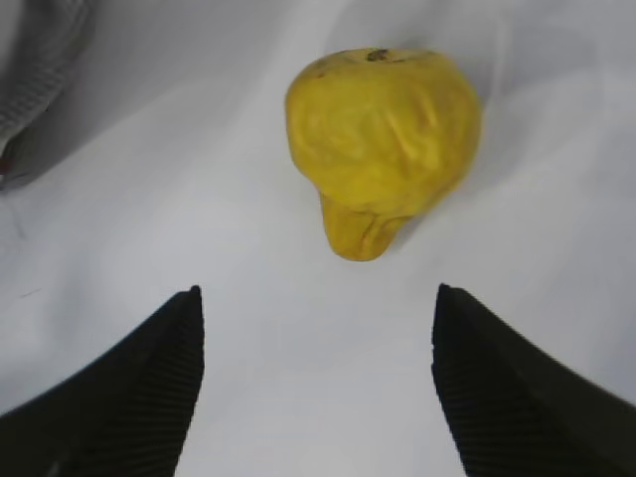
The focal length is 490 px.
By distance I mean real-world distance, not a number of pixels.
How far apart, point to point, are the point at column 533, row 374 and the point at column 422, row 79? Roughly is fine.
Approximately 12 centimeters.
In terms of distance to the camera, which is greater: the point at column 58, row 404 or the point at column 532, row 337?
The point at column 532, row 337 is more distant.
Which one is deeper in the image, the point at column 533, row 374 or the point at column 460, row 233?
The point at column 460, row 233, I'd say.
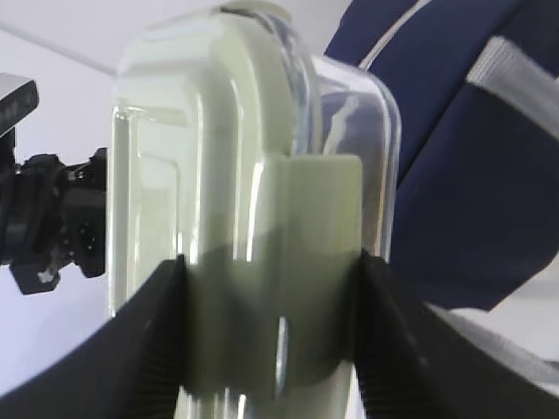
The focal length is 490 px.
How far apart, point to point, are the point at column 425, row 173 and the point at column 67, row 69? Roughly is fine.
Approximately 92 centimeters.
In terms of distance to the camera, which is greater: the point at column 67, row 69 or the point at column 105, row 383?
The point at column 67, row 69 is more distant.
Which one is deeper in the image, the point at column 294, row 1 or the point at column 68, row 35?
The point at column 294, row 1, I'd say.
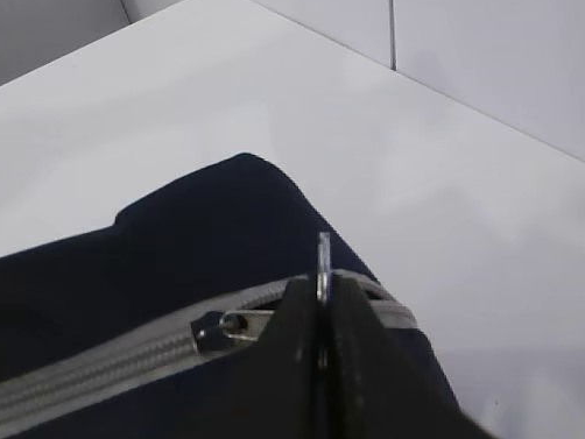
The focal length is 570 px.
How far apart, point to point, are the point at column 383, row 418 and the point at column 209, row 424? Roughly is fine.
Approximately 2 centimeters.
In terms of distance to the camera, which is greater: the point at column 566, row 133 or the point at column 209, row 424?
The point at column 566, row 133 is more distant.
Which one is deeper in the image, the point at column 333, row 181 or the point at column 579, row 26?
The point at column 333, row 181, I'd say.
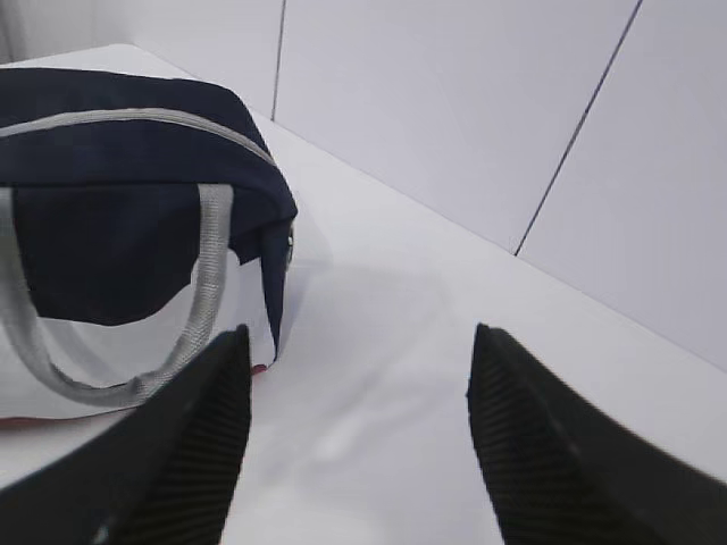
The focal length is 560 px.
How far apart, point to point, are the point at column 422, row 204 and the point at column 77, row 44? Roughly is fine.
Approximately 77 centimeters.
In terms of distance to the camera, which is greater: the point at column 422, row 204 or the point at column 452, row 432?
The point at column 422, row 204 is more distant.
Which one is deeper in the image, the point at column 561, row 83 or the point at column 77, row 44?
The point at column 77, row 44, I'd say.
